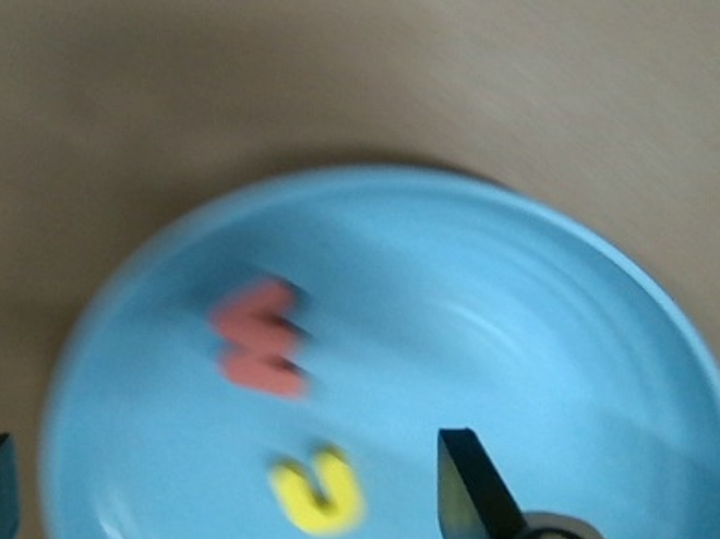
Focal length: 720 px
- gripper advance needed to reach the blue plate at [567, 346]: 4.4cm.
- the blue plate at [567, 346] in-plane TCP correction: Right 9.7cm / up 0.6cm.
